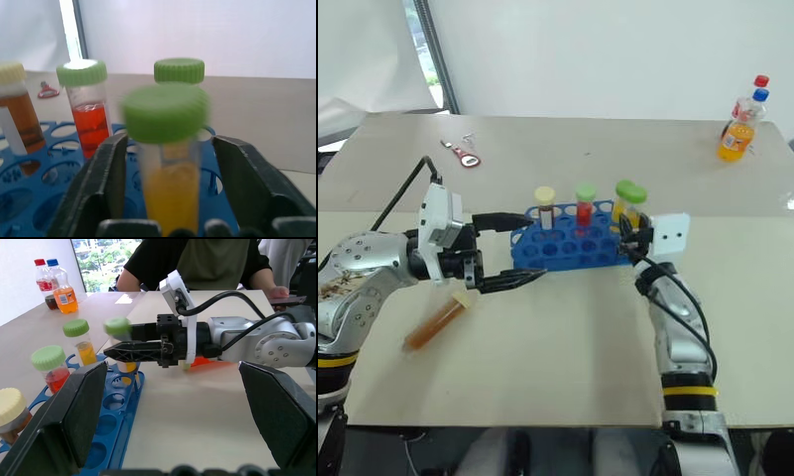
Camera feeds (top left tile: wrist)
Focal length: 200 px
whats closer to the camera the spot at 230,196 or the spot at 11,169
The spot at 230,196 is the nearer one.
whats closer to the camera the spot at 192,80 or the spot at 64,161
The spot at 192,80 is the nearer one.
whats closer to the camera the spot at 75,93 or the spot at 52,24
The spot at 75,93 is the nearer one.
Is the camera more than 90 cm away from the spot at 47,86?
No.
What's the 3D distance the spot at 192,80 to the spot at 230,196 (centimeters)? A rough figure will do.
~7 cm
